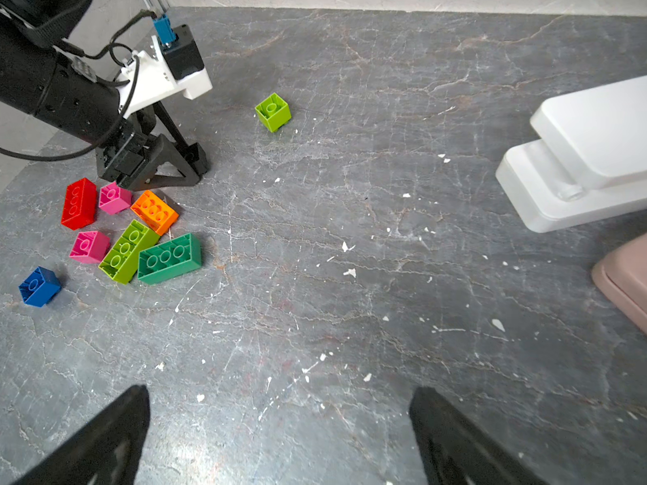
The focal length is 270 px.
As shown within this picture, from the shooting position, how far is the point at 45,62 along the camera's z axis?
18.6cm

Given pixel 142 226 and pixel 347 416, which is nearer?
pixel 347 416

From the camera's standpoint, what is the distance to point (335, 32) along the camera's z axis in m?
0.407

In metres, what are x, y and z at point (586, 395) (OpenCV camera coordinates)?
(0.166, 0.091, 0.201)

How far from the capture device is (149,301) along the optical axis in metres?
0.271

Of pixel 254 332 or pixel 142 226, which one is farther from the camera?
pixel 142 226

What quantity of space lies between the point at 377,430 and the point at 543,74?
359mm

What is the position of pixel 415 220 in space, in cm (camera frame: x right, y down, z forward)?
(8.2, -1.9, 26.6)

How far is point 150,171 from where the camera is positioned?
0.857 ft

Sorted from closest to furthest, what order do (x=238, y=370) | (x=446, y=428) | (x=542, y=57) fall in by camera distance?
(x=446, y=428), (x=238, y=370), (x=542, y=57)

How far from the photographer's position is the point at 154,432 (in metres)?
0.218

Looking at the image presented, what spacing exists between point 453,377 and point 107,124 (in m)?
0.354

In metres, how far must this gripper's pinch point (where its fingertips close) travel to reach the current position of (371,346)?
0.144

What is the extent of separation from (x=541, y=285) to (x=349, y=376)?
158mm

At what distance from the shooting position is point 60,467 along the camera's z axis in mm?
53

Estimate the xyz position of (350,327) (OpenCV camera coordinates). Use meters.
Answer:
(0.021, 0.067, 0.235)

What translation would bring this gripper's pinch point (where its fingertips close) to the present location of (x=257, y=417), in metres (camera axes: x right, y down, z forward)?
(-0.041, 0.082, 0.120)

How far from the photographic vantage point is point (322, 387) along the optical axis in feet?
0.716

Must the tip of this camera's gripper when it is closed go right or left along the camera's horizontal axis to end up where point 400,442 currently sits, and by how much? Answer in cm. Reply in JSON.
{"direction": "right", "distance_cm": 6.5}

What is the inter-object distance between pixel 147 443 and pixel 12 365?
0.211 metres

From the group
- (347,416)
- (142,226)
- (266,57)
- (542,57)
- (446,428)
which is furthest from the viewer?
(266,57)

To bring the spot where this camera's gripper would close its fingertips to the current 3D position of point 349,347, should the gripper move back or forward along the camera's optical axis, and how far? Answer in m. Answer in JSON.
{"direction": "forward", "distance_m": 0.134}

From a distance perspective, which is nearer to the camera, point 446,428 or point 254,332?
point 446,428

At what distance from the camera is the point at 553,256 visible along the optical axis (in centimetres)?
23.7

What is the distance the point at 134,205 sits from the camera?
0.317 meters

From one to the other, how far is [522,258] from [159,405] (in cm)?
32.8

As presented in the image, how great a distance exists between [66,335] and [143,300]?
99mm
